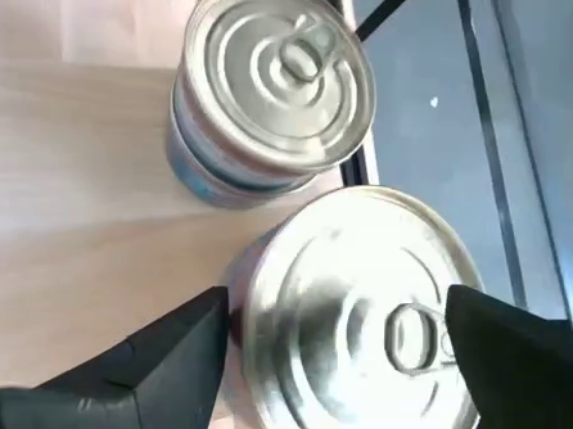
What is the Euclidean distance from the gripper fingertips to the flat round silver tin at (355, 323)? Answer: approx. 0.8 inches
